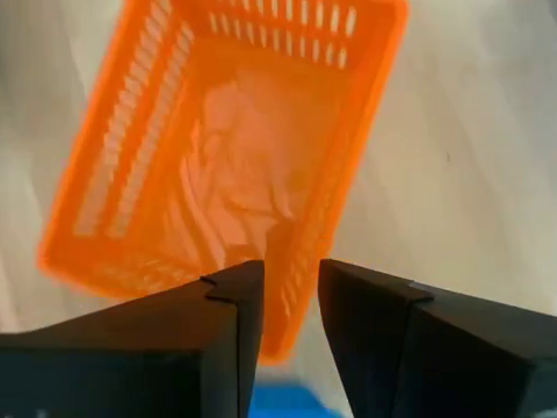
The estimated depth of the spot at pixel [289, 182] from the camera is 20.7 cm.
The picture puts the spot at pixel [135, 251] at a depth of 21.4 cm.
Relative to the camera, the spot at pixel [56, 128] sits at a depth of 22.5 cm.
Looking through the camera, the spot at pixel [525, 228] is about 19.3 cm away.
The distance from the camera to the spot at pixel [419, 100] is 20.2 cm.
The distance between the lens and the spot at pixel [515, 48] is 19.8 cm.
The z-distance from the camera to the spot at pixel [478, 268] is 19.4 cm.
